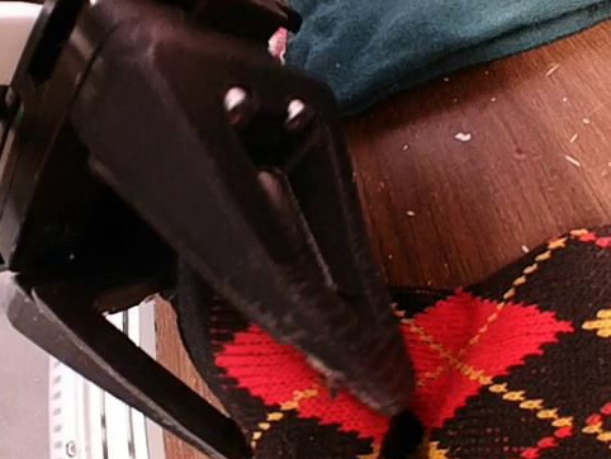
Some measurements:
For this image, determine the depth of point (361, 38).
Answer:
I'd say 143 millimeters.
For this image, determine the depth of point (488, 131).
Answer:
I'd say 114 millimeters.
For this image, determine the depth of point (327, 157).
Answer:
I'd say 93 millimeters.
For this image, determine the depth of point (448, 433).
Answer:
I'd say 74 millimeters.
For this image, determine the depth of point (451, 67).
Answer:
I'd say 122 millimeters.
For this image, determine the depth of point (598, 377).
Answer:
I'd say 62 millimeters.
